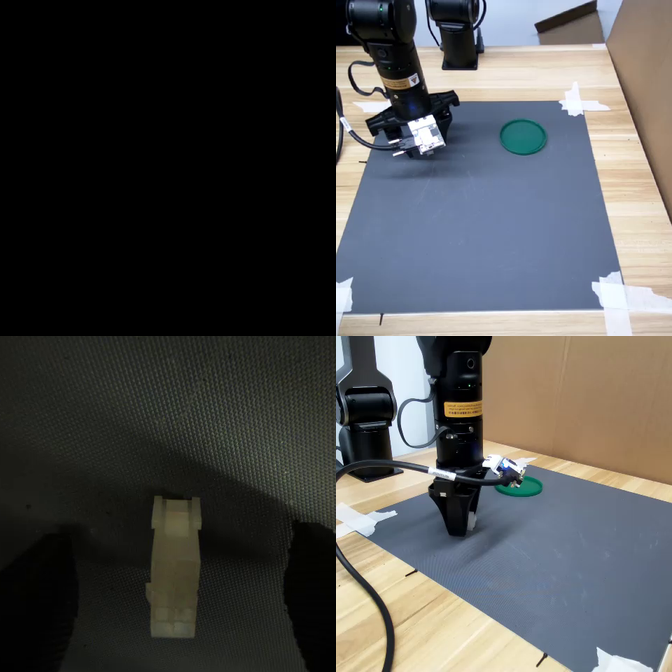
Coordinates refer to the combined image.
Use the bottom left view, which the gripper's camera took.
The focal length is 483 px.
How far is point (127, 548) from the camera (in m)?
0.123
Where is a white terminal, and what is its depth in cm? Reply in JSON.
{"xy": [177, 570], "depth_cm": 9.9}
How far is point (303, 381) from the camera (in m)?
0.105
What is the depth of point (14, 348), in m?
0.102
